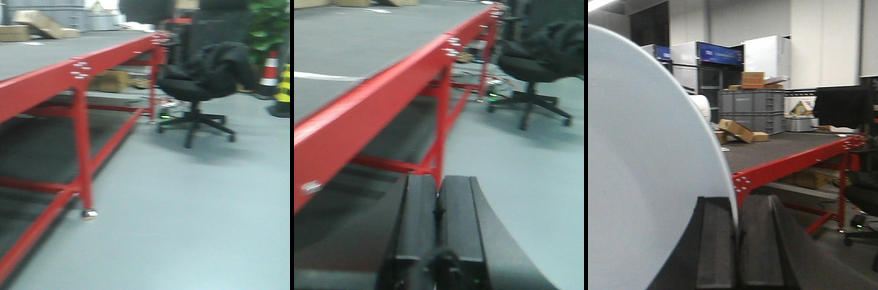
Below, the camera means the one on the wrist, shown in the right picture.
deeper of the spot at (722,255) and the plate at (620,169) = the plate at (620,169)
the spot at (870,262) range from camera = 195.8 centimeters
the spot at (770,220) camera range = 9.8 centimeters
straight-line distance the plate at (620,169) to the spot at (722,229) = 8.1 centimeters
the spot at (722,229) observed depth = 9.3 centimeters
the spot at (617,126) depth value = 14.9 centimeters
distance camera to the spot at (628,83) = 14.0 centimeters
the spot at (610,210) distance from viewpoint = 15.6 centimeters
